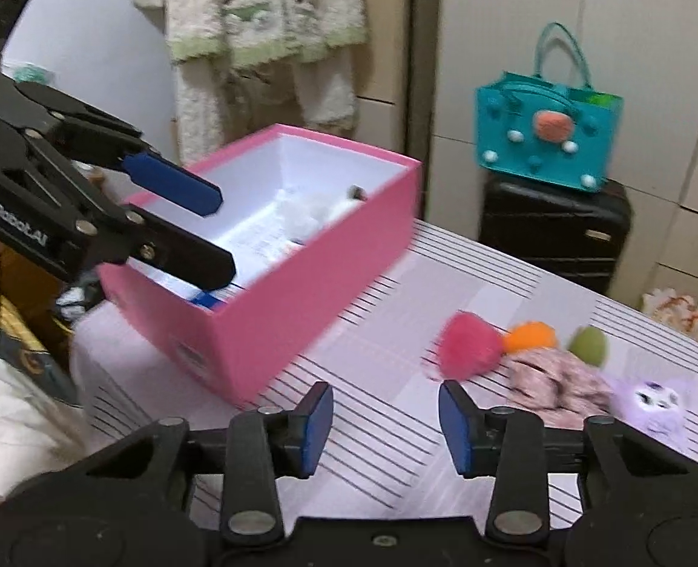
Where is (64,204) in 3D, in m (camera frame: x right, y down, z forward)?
(-0.087, -0.024, 0.117)

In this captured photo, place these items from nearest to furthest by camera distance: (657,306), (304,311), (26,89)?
(26,89), (304,311), (657,306)

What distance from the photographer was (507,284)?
45.7cm

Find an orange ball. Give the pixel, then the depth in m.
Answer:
[530,336], 0.355 m

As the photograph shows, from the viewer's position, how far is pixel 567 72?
0.871 metres

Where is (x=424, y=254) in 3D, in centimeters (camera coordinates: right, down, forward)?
(8.4, -3.3, 50.1)

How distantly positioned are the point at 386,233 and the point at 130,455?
377 millimetres

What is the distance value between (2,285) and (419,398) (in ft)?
3.586

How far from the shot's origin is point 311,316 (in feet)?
1.248

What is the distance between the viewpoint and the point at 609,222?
826mm

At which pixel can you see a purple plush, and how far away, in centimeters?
(654, 405), 28.6 centimeters

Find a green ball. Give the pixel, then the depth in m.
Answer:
[589, 344], 0.343 m

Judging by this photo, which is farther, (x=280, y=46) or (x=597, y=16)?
(x=280, y=46)

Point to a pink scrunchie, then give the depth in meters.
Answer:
(554, 386), 0.312 meters

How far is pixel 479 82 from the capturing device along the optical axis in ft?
3.291

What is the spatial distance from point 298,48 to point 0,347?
0.978 m

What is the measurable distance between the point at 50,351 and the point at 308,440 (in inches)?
50.34

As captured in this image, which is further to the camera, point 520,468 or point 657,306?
point 657,306

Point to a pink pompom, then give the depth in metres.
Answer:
(467, 344), 0.352 metres

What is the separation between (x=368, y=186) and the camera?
1.616 feet

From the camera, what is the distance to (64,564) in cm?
4.3

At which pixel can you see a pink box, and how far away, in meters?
(294, 314), 0.357 meters

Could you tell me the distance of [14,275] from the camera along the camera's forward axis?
0.923 metres
